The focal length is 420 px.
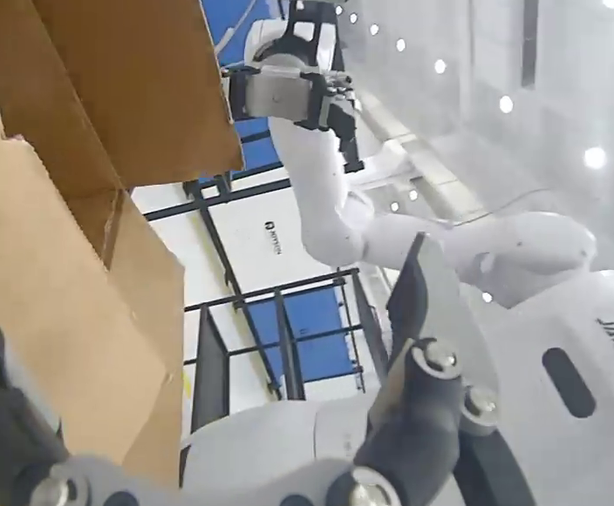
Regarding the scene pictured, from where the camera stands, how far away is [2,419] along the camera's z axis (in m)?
0.060

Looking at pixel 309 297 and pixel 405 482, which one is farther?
pixel 309 297

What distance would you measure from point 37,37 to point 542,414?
0.527 m

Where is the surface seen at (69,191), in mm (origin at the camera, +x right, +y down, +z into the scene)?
(-213, -55, 341)

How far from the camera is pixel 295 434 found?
544 millimetres

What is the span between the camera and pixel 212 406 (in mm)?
1577

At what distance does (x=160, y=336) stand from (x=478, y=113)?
641.1cm

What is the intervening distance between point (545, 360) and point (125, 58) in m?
0.469

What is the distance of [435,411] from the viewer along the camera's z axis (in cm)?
8.2

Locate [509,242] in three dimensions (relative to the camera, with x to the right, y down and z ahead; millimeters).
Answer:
(267, -16, 624)

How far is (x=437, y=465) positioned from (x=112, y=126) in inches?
13.24

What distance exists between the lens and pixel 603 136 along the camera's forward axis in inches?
192.31

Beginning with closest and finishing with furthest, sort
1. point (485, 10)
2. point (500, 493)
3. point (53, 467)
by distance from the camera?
point (53, 467)
point (500, 493)
point (485, 10)

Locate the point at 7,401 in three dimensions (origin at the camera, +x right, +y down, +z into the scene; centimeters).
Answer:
(-5.0, 2.6, 6.3)

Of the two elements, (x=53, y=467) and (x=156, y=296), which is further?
(x=156, y=296)

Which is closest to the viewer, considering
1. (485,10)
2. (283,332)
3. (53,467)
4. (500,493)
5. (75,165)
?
(53,467)

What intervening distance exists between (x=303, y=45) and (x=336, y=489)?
41.4 cm

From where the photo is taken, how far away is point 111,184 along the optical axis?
1.137ft

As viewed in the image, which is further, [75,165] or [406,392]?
[75,165]

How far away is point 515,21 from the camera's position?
5.184 meters

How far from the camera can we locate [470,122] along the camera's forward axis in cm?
604.3

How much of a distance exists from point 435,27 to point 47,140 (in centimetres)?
675.4

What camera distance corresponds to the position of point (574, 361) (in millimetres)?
435
